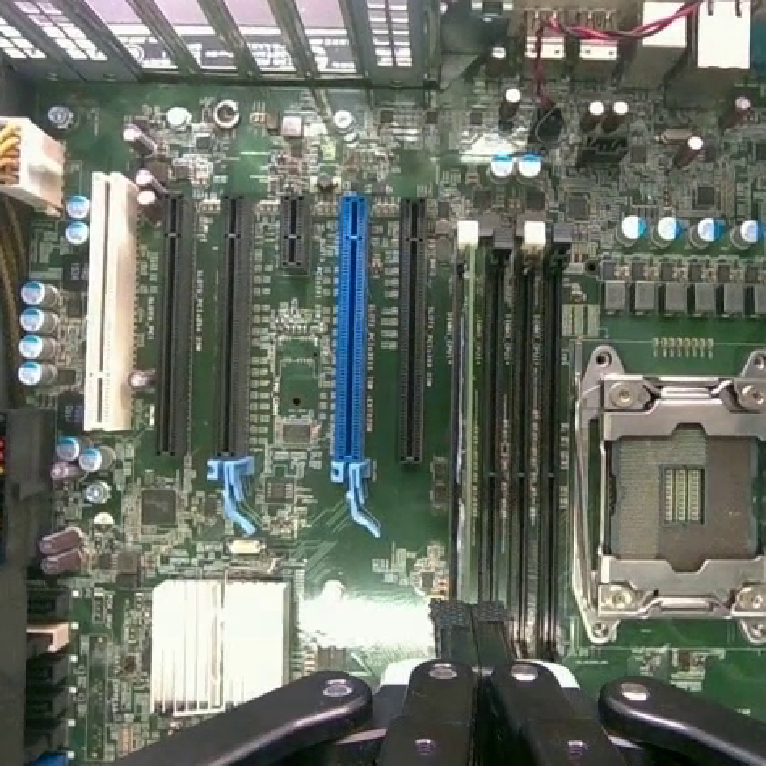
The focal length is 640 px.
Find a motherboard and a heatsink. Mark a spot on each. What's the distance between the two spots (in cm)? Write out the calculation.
Motherboard: pixel (412, 349), depth ≈ 22.2 cm
Heatsink: pixel (218, 629), depth ≈ 21.2 cm
Gap in the image plane ≈ 11.4 cm
Depth gap = 22.2 - 21.2 = 1.0 cm
Distance = sqrt(gap in the image plane^2 + depth gap^2) = sqrt(11.4^2 + 1.0^2) = 11.4 cm
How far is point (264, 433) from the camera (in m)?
0.22
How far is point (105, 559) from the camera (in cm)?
22.1
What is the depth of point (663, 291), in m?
0.22
